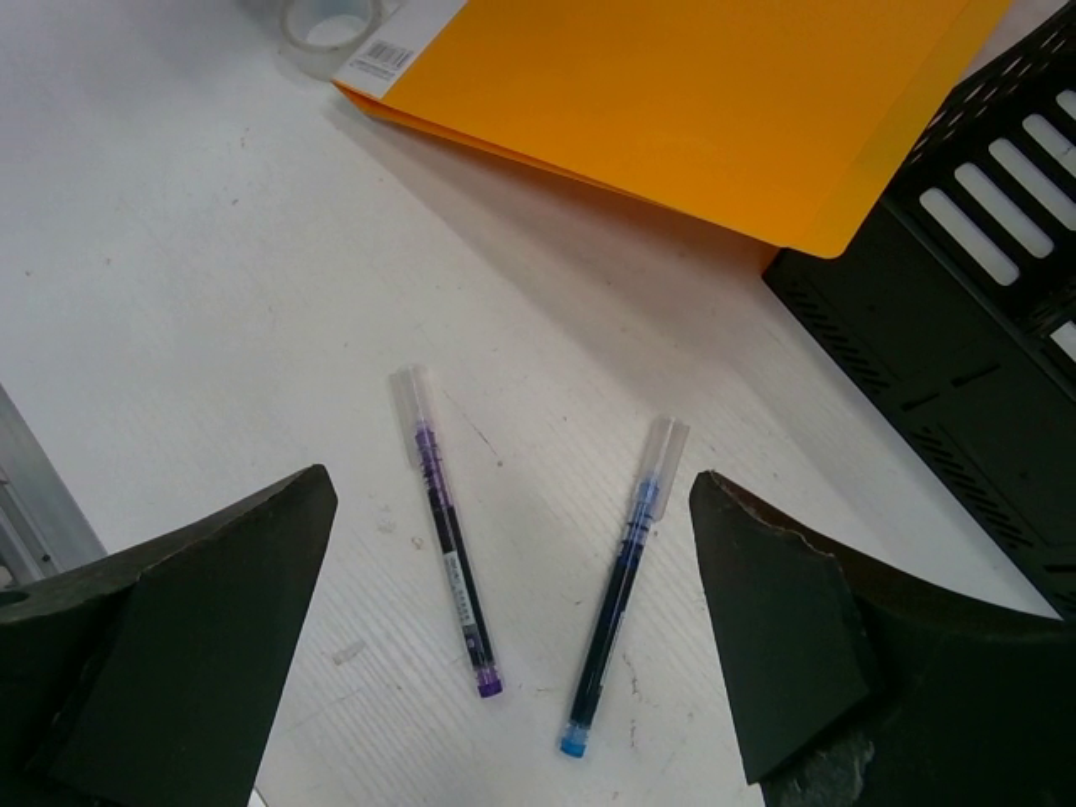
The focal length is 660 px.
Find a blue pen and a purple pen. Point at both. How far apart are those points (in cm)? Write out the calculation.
Blue pen: pixel (621, 589), depth ~ 26.7 cm
Purple pen: pixel (451, 580), depth ~ 26.9 cm
Difference in the image plane ~ 6.9 cm
Depth difference = 26.9 - 26.7 = 0.2 cm
Straight-line distance = sqrt(difference in the image plane**2 + depth difference**2) = sqrt(6.9**2 + 0.2**2) = 6.9 cm
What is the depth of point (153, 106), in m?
0.334
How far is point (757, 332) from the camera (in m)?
0.301
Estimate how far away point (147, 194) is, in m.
0.321
